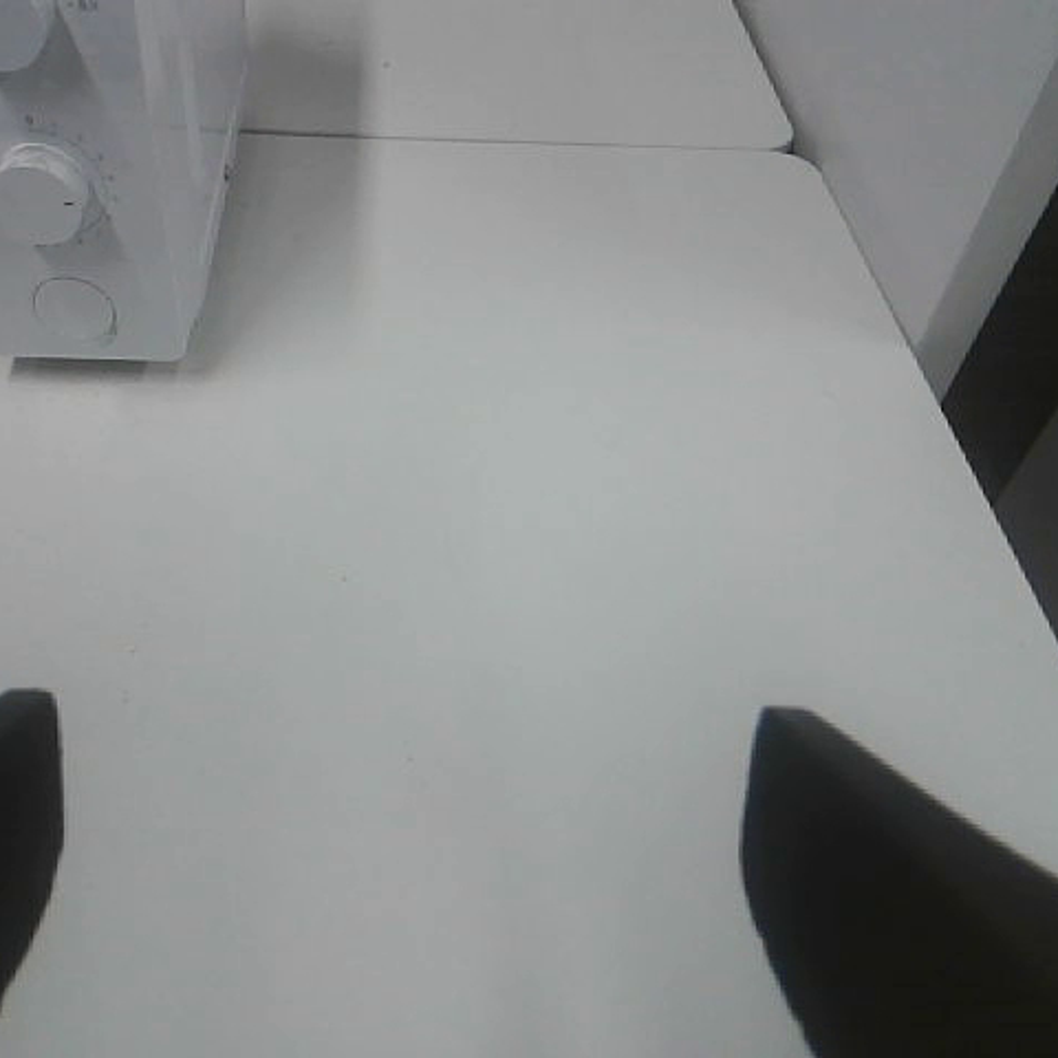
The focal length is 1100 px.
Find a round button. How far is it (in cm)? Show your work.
Location: (76, 309)
Endpoints: (34, 305), (115, 314)
Apparent size = sqrt((115 - 34)^2 + (314 - 305)^2) = 81 px
Physical size ≈ 3.6 cm
Distance from the camera = focal length * physical size / apparent size = 1100 * 3.6 / 81 = 48.9 cm
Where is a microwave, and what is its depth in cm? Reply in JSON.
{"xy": [3, 159], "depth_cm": 43.8}
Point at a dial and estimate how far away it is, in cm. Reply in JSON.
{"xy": [42, 199], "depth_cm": 43.7}
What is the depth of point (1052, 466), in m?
1.207
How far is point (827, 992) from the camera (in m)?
0.106
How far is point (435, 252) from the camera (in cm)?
61.1
